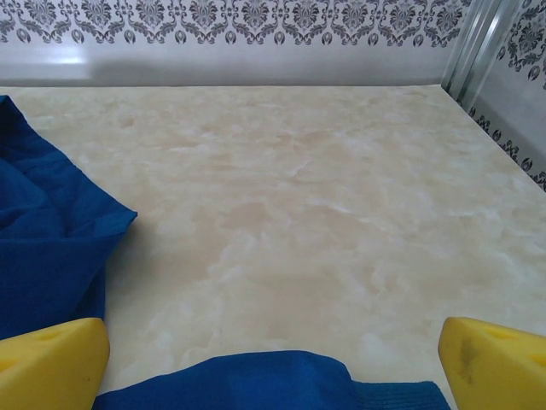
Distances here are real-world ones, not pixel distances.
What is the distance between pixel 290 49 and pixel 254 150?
189 millimetres

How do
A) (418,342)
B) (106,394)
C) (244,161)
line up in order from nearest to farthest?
1. (106,394)
2. (418,342)
3. (244,161)

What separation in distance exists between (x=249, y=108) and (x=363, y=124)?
0.123m

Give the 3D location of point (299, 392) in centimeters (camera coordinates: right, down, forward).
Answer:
(1.1, 7.7, 14.0)

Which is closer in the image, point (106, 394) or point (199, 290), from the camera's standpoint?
point (106, 394)

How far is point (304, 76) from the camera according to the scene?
1.462ft

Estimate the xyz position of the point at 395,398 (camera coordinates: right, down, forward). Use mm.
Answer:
(52, 81, 141)

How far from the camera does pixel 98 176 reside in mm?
275

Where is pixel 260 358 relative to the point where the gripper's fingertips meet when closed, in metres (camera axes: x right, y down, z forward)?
(-0.006, 0.034, 0.062)

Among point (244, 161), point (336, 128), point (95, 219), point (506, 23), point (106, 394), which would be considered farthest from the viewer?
point (506, 23)

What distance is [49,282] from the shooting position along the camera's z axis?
0.514ft

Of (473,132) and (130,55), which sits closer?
(473,132)

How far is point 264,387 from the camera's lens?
14.4cm

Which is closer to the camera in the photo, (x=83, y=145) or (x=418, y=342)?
(x=418, y=342)

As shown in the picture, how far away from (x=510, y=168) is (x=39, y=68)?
1.753ft

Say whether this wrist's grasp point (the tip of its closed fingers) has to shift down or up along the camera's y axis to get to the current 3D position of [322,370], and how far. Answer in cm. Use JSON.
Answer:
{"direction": "down", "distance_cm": 3.5}

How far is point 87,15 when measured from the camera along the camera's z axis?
37.8 cm

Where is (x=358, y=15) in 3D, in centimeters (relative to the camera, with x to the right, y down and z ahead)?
(10.4, -23.3, 40.3)

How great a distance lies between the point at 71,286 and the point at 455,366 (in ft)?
0.545

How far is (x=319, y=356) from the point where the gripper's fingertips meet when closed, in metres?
0.074

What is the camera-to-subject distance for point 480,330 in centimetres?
8.0

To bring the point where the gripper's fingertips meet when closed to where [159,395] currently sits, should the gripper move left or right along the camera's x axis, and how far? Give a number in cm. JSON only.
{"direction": "left", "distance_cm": 5.1}

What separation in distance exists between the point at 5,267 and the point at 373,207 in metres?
0.229

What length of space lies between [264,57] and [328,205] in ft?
0.840

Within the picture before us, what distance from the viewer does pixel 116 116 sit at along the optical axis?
1.128 feet

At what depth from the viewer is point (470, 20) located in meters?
0.411

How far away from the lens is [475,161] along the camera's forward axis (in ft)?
1.023
